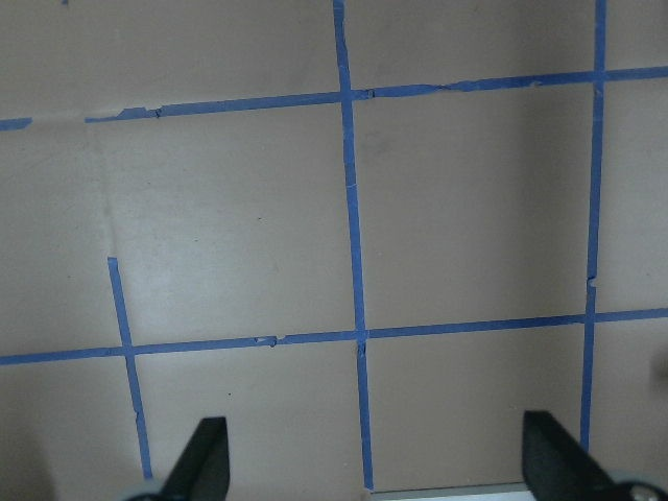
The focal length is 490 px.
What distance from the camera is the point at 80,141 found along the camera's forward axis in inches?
18.44

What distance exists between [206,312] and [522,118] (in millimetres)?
368

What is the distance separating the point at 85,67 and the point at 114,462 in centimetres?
42.1

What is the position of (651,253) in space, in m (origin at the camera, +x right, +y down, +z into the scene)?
(0.320, 0.003, 0.490)

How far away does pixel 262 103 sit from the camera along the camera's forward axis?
46.0 cm

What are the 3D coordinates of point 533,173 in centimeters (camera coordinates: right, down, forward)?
(19.3, -7.5, 47.4)

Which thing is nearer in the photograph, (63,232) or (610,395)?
(63,232)

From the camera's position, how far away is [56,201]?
1.577 feet

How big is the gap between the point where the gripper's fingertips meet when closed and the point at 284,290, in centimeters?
34.6

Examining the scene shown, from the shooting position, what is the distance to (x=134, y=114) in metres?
0.46

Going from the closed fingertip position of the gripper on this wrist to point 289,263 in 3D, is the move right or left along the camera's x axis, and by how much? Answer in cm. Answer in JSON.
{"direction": "left", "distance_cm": 5.9}

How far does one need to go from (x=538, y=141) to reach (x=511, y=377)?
247mm

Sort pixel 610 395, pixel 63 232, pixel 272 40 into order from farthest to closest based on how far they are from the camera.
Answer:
pixel 610 395 → pixel 63 232 → pixel 272 40

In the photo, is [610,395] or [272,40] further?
[610,395]

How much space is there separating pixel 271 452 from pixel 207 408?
0.09 metres

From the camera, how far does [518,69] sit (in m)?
0.45

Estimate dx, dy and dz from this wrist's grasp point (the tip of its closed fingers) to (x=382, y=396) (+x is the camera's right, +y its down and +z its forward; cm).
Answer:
(3.8, 10.0, 36.5)

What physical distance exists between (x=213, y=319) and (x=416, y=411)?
0.24 metres

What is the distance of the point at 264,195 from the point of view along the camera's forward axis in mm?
479

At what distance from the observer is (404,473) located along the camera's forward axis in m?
0.55

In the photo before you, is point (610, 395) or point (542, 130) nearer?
point (542, 130)

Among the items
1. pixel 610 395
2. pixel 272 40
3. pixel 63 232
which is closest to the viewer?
pixel 272 40

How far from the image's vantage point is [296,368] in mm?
519

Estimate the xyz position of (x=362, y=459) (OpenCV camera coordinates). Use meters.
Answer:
(0.030, 0.234, 0.542)

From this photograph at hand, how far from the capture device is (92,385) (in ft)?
1.72

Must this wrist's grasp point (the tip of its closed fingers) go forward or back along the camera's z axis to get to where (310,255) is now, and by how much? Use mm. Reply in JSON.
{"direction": "forward", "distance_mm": 331}

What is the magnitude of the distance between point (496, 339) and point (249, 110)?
0.34m
